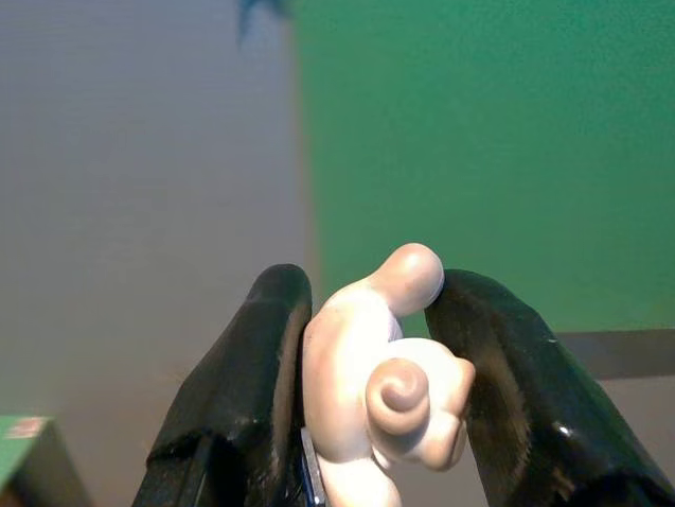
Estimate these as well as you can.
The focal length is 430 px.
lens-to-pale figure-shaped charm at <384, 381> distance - 7 centimeters.
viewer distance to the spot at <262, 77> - 27 centimeters.
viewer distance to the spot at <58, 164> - 30 centimeters.
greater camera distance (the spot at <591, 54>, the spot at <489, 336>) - The spot at <591, 54>.
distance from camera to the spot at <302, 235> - 32 centimeters.
